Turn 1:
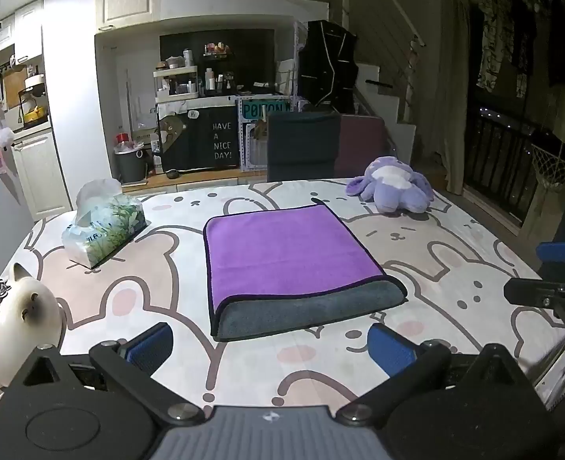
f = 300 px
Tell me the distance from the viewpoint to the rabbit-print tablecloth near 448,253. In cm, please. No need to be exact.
56 cm.

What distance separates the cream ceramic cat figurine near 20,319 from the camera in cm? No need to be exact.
25 cm.

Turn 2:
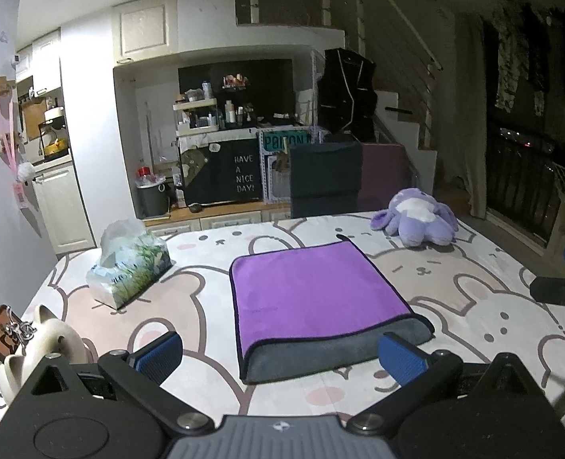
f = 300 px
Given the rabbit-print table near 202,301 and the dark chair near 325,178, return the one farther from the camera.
The dark chair.

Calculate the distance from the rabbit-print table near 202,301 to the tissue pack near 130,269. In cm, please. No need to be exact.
15 cm.

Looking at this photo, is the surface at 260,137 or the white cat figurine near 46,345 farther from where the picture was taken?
The surface at 260,137.

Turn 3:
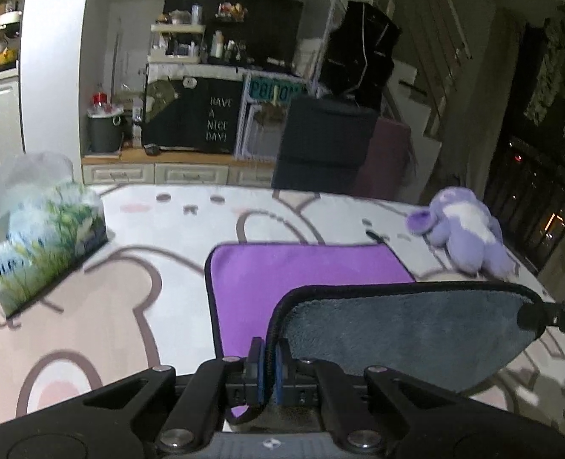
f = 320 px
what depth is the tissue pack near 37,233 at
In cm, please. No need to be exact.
26 cm.

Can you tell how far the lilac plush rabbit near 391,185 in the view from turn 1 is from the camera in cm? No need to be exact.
68 cm.

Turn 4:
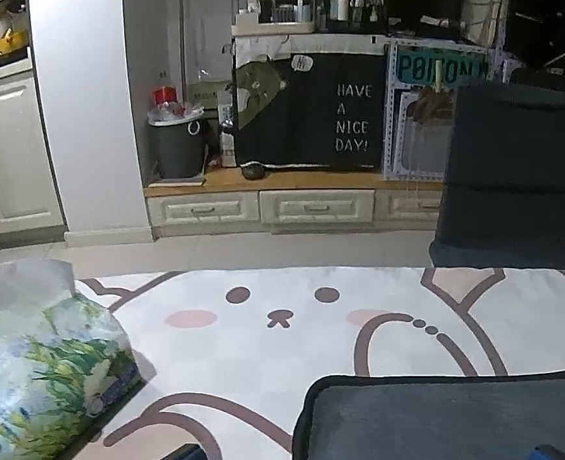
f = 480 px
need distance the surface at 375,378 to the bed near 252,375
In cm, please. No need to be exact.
10 cm.

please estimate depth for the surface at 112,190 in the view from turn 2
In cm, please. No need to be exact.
202 cm.

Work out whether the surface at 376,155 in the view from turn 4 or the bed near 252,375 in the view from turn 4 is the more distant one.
The surface at 376,155 in the view from turn 4.

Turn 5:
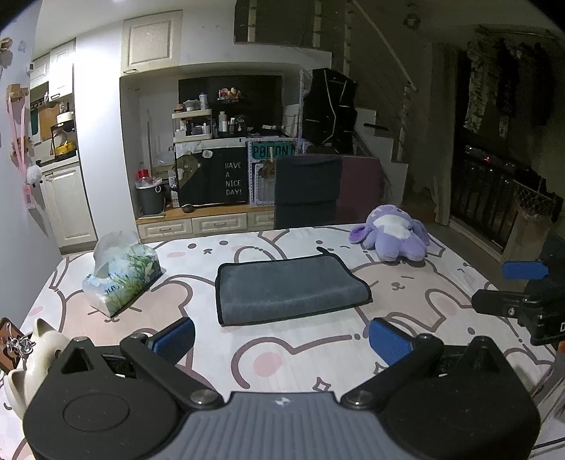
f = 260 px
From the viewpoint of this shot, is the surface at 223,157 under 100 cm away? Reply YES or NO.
NO.

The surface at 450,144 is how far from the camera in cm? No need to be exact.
235 cm.

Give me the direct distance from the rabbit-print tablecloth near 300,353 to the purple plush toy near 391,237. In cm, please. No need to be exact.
40 cm.

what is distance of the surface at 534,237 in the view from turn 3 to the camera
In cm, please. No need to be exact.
217 cm.

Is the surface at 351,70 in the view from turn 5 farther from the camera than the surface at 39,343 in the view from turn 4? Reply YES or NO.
YES.

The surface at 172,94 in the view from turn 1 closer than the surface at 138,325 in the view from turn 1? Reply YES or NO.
NO.

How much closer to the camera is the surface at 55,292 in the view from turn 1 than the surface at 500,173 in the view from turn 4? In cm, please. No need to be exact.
65 cm.

